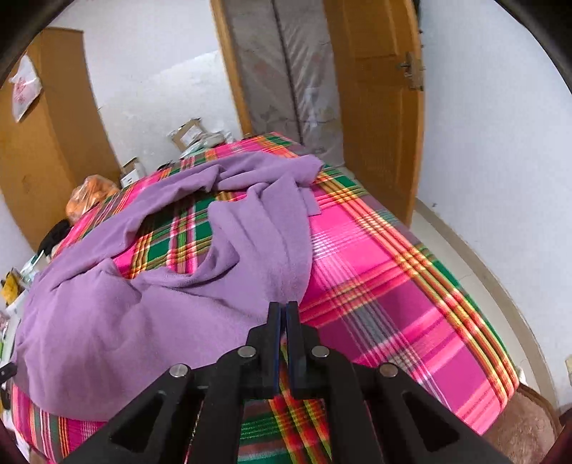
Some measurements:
<question>Please tell me the depth of the wooden door @ column 378, row 89 as seen from the camera. Roughly is fine.</question>
<answer>89 cm</answer>
<question>what is distance of the sleeve @ column 264, row 235 to the camera
Roughly is fine.</question>
<answer>21 cm</answer>
<question>What's the camera's distance to the plaid cover @ column 393, row 285? Roughly is fine.</question>
<answer>17 cm</answer>
<question>I need the actual distance from pixel column 354, row 128 to pixel column 235, row 66, not the on-screen one. Roughly is fine.</question>
<answer>96 cm</answer>
